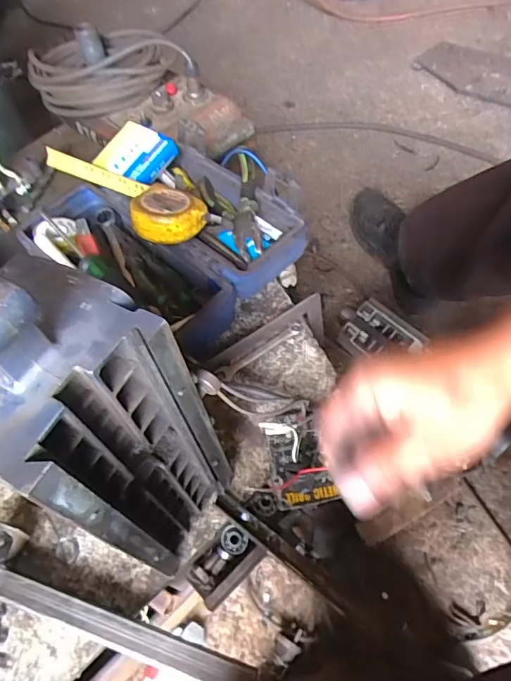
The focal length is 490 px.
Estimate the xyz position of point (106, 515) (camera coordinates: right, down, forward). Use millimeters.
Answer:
(-82, 96, 269)

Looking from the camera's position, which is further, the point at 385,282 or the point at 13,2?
the point at 13,2

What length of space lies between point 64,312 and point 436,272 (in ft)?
2.10

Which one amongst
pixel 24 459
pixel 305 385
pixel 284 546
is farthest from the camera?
pixel 305 385

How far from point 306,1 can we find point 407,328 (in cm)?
126.4

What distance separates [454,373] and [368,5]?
5.318 feet

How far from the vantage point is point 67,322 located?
251 mm

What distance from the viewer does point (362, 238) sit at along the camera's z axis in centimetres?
96.7

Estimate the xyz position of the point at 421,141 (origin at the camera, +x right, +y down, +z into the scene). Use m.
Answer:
(0.391, -0.469, 1.148)

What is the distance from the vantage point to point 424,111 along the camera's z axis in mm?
1197

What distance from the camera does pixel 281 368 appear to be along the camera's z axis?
0.53 metres

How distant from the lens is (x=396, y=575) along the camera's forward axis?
67.6 cm

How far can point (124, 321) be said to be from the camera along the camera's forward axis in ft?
0.82

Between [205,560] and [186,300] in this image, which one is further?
[186,300]

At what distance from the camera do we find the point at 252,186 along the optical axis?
0.58m

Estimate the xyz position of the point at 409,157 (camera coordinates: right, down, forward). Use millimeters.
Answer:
(353, -419, 1116)

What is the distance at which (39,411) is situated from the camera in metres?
0.22

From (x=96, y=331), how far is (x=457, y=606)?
0.65 meters

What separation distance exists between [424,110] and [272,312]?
91.1cm

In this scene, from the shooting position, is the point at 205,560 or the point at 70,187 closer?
the point at 205,560

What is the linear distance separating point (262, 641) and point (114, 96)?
0.83 meters

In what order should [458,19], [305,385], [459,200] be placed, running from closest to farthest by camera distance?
[305,385] → [459,200] → [458,19]

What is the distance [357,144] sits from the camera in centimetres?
116.2
